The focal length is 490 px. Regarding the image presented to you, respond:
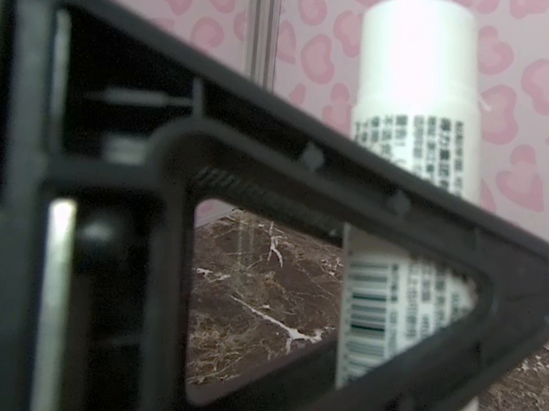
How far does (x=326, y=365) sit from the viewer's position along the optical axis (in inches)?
4.11

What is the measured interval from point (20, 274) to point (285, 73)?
79.8cm

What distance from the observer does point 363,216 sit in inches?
2.65

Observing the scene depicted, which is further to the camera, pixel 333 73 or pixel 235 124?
pixel 333 73

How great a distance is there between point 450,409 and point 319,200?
0.03 m

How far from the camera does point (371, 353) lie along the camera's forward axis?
0.266ft

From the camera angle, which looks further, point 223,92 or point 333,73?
point 333,73

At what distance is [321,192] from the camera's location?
0.06m

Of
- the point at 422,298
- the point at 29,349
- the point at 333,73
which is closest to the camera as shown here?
the point at 29,349

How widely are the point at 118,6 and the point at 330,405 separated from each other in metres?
0.05

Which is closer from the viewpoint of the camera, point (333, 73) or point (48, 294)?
point (48, 294)

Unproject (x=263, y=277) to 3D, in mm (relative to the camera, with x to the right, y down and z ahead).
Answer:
(-8, 86, 673)

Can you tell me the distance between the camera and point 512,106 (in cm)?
56.4

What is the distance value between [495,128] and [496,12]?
0.14m

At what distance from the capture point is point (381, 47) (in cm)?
8.5

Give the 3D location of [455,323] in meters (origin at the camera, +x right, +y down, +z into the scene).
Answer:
(0.028, 0.017, 0.074)

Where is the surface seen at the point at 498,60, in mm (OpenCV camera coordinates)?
(282, -172, 565)

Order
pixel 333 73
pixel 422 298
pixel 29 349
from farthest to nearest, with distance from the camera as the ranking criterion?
1. pixel 333 73
2. pixel 422 298
3. pixel 29 349

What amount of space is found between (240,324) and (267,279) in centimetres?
9.0

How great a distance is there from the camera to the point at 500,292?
71mm

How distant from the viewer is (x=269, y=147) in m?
0.07

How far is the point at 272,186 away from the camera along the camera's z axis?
0.07 m

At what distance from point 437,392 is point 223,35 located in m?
0.77
